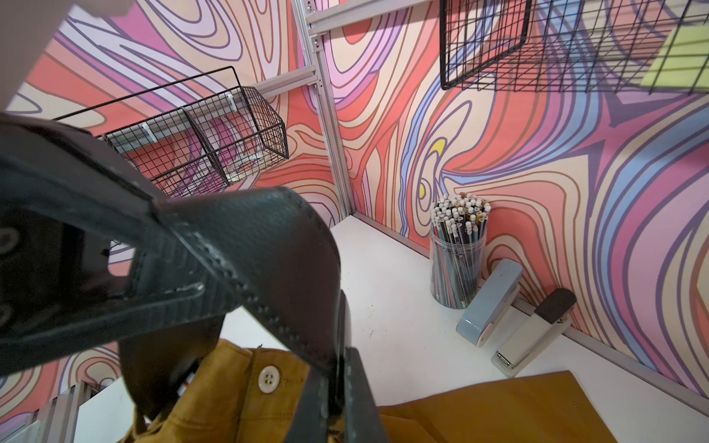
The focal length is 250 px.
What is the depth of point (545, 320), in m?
0.368
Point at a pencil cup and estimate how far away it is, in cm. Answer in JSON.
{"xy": [456, 260], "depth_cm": 40.5}
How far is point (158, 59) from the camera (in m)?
0.437
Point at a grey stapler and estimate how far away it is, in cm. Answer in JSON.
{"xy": [483, 312], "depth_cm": 39.4}
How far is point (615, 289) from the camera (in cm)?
34.9
